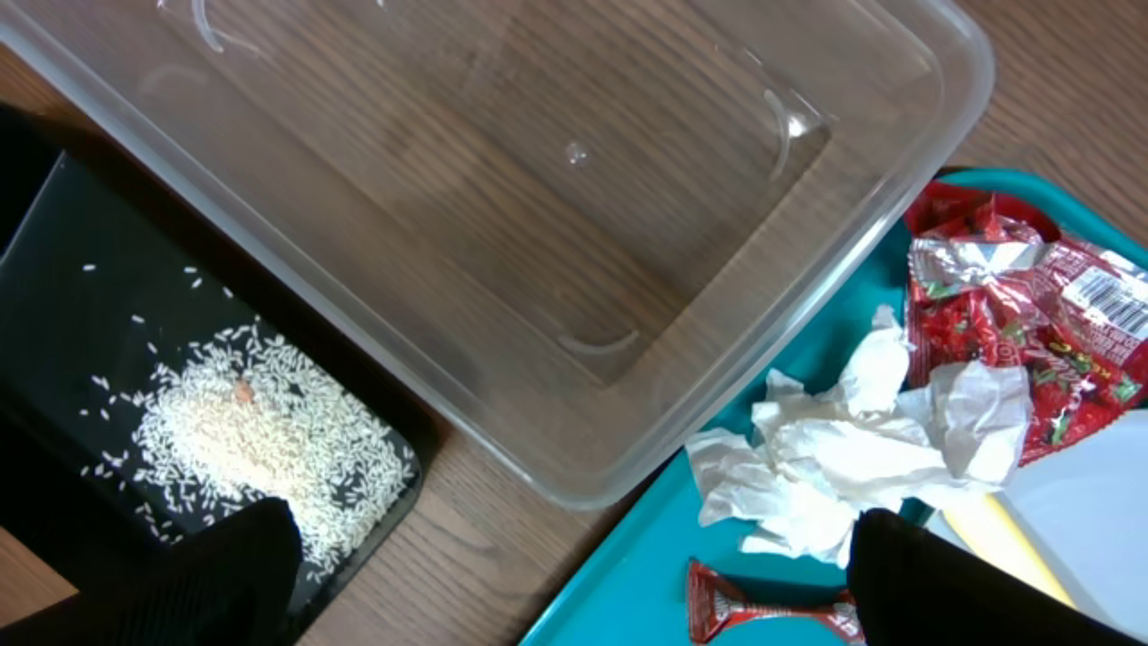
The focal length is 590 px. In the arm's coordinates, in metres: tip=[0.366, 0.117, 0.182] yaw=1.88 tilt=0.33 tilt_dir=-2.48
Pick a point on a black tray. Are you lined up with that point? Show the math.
Black tray: pixel (74, 340)
Where the gripper would land: (618, 338)
Offset right in the image ~ -0.297 m
Offset up in the image ~ -0.011 m
Image right, in the arm's axes = (cos(yaw), sin(yaw)) = (cos(1.88), sin(1.88)) = (-0.304, 0.953)
Image up, in the arm's axes = (-sin(yaw), cos(yaw)) = (-0.953, -0.304)
Move = offset right * image right + offset up * image up = -0.297 * (-0.304, 0.953) + (-0.011) * (-0.953, -0.304) = (0.101, -0.280) m
Target = tip + move = (0.366, 0.117) + (0.101, -0.280) = (0.467, -0.163) m
Distance to move = sqrt(0.101**2 + (-0.280)**2) = 0.298 m
Lined up (within 0.02 m)? 0.298 >= 0.02, so no
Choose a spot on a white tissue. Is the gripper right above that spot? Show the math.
White tissue: pixel (863, 447)
Where the gripper would land: (618, 338)
Offset right in the image ~ 0.098 m
Offset up in the image ~ -0.031 m
Image right, in the arm's axes = (cos(yaw), sin(yaw)) = (cos(1.88), sin(1.88)) = (-0.304, 0.953)
Image up, in the arm's axes = (-sin(yaw), cos(yaw)) = (-0.953, -0.304)
Move = offset right * image right + offset up * image up = 0.098 * (-0.304, 0.953) + (-0.031) * (-0.953, -0.304) = (0.000, 0.103) m
Target = tip + move = (0.366, 0.117) + (0.000, 0.103) = (0.366, 0.220) m
Distance to move = sqrt(0.000**2 + 0.103**2) = 0.103 m
Lined up (within 0.02 m)? 0.103 >= 0.02, so no
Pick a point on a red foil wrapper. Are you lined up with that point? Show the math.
Red foil wrapper: pixel (720, 607)
Where the gripper would land: (618, 338)
Offset right in the image ~ 0.051 m
Offset up in the image ~ -0.120 m
Image right, in the arm's axes = (cos(yaw), sin(yaw)) = (cos(1.88), sin(1.88)) = (-0.304, 0.953)
Image up, in the arm's axes = (-sin(yaw), cos(yaw)) = (-0.953, -0.304)
Move = offset right * image right + offset up * image up = 0.051 * (-0.304, 0.953) + (-0.120) * (-0.953, -0.304) = (0.099, 0.085) m
Target = tip + move = (0.366, 0.117) + (0.099, 0.085) = (0.465, 0.202) m
Distance to move = sqrt(0.099**2 + 0.085**2) = 0.130 m
Lined up (within 0.02 m)? 0.130 >= 0.02, so no
